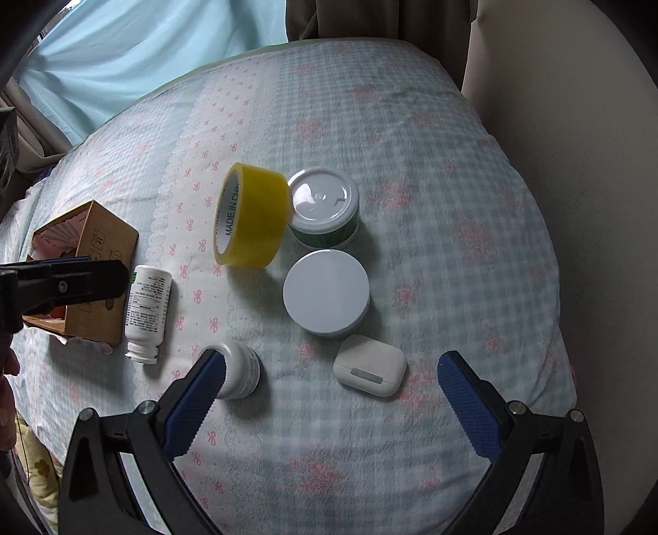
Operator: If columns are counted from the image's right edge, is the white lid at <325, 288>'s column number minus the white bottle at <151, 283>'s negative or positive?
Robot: Negative.
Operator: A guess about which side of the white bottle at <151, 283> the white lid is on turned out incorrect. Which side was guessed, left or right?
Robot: Left.
